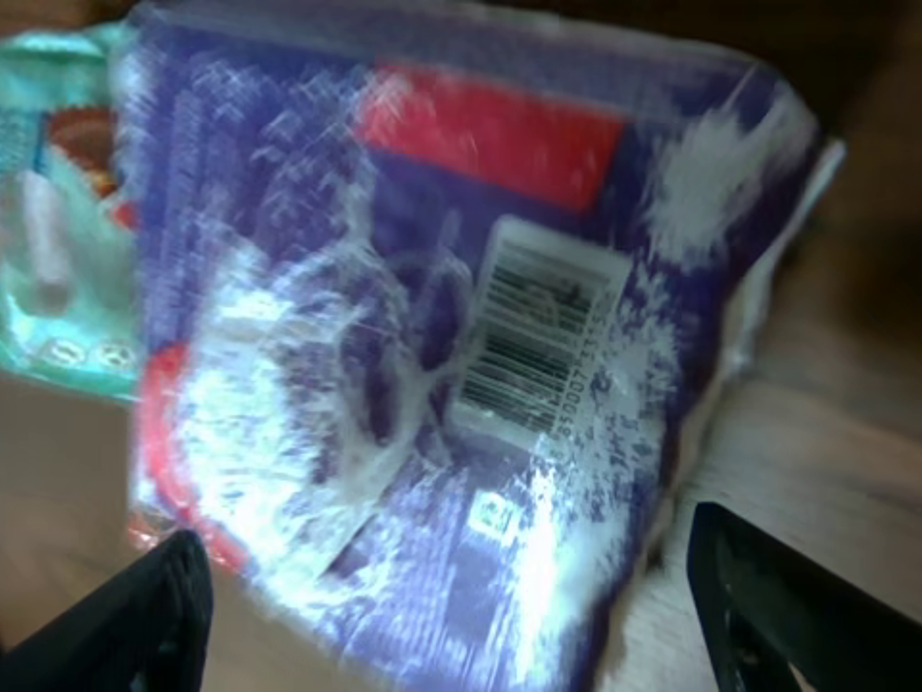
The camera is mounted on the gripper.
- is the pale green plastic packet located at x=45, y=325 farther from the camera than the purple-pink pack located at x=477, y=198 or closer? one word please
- farther
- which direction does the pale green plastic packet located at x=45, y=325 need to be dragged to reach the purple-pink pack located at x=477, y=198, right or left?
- right
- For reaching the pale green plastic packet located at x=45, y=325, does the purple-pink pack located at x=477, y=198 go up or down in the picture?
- down
